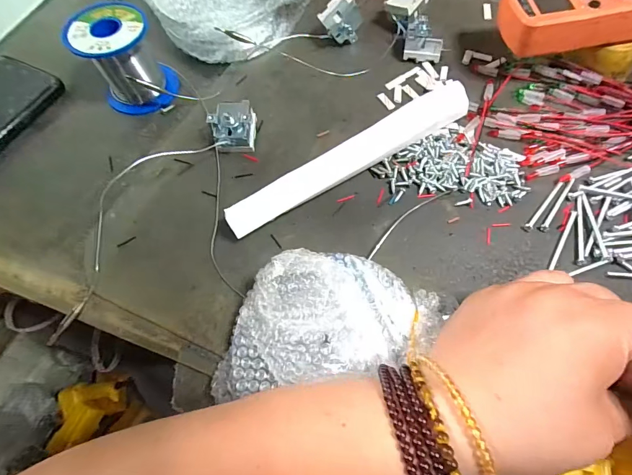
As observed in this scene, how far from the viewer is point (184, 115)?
35.2 centimetres

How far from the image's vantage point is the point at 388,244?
0.276m

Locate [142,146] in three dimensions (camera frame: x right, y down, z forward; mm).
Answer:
(-150, -79, 337)

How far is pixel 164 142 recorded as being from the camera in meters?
0.335

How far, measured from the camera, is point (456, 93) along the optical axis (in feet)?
1.012

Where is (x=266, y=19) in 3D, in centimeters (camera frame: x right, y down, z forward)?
(-4.7, -21.6, 37.5)

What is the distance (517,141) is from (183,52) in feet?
1.073

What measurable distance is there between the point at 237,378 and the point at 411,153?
0.722ft

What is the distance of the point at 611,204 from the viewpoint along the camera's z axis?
27.8cm

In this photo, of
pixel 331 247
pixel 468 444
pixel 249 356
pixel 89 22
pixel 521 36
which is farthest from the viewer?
pixel 89 22

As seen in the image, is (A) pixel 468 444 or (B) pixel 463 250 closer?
(A) pixel 468 444

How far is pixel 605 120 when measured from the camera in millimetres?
300

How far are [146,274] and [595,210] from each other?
351 millimetres

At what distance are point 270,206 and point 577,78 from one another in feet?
1.007

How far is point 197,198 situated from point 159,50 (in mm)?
179

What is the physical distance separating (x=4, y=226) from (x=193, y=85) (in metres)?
0.192

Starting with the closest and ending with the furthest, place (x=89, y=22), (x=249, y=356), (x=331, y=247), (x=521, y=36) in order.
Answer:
(x=249, y=356)
(x=331, y=247)
(x=521, y=36)
(x=89, y=22)

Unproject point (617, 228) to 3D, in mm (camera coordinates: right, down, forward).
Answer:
(232, -7, 264)

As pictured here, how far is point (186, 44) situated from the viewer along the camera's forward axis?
37.0cm

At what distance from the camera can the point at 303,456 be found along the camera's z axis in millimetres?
145

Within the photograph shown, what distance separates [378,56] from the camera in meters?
0.373

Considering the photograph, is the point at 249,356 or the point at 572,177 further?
the point at 572,177

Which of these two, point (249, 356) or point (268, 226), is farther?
point (268, 226)
